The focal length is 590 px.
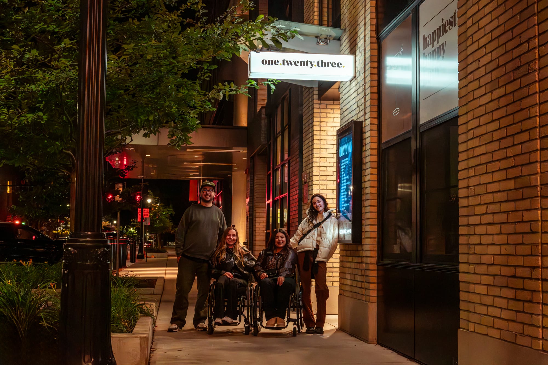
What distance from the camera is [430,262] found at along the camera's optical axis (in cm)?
634

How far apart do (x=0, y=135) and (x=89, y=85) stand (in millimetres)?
6545

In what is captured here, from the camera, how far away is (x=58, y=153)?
34.0 feet

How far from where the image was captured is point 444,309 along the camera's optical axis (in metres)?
5.87

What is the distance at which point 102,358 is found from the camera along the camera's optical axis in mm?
4500

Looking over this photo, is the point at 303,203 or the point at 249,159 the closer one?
the point at 303,203

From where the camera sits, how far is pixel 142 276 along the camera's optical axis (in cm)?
1806

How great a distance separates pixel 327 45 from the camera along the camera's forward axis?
32.2 feet

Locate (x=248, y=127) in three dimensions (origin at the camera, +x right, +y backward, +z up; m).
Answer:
(-0.99, -22.98, 2.14)

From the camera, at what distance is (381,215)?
7.95 meters

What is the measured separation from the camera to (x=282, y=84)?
1555 cm

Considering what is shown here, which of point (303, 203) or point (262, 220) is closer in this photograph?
point (303, 203)

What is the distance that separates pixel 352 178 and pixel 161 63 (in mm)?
3478

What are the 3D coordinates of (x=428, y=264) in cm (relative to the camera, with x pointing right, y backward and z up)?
(164, -631, -87)

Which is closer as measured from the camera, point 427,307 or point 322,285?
point 427,307

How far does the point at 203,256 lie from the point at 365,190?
250 cm

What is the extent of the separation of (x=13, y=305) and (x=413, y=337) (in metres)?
4.25

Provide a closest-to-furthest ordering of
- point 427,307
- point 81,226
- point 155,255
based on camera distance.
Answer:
point 81,226 → point 427,307 → point 155,255

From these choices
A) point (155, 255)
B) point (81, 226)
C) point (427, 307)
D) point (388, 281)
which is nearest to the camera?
point (81, 226)

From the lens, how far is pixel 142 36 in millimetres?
9914

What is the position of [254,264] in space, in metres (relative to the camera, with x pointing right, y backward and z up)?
(-0.29, -8.68, -1.21)

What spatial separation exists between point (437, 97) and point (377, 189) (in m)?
1.99

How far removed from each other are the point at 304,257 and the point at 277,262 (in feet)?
1.51
